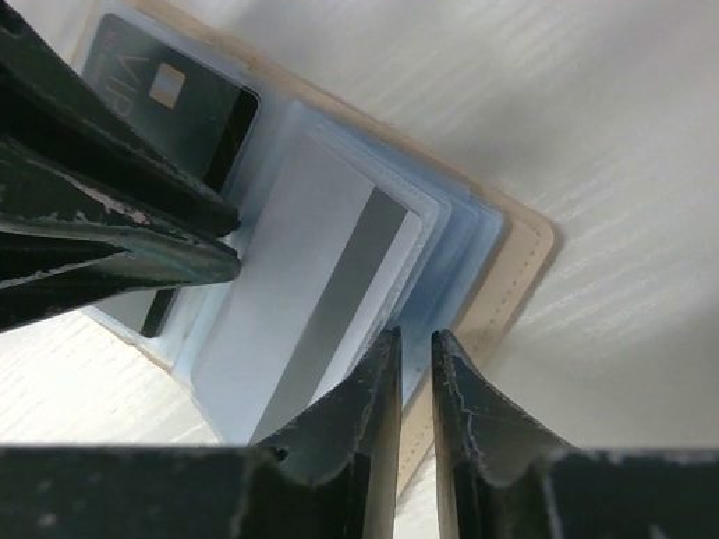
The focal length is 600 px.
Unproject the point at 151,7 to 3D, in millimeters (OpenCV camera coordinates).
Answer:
(-63, -80, 190)

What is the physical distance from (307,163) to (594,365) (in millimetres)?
94

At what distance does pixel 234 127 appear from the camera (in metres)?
0.18

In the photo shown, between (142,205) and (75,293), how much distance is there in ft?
0.11

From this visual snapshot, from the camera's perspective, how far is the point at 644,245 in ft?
0.47

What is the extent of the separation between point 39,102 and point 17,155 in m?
0.02

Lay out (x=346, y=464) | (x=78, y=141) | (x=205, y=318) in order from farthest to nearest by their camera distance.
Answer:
(x=205, y=318), (x=78, y=141), (x=346, y=464)

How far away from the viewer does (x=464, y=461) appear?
2.82 inches

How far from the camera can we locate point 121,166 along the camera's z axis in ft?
0.47

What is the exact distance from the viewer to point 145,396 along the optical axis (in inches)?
8.30

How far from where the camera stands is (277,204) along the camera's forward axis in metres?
0.17

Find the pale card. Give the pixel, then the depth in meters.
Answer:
(307, 284), 0.167 meters

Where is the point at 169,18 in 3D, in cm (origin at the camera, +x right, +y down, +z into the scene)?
(-5.7, -7.6, 18.8)

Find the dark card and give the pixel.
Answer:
(176, 96)

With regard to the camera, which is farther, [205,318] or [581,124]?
[205,318]

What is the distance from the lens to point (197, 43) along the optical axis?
7.23 inches

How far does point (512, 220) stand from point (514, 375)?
42mm

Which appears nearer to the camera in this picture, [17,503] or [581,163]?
[17,503]

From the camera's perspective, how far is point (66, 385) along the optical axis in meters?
0.22
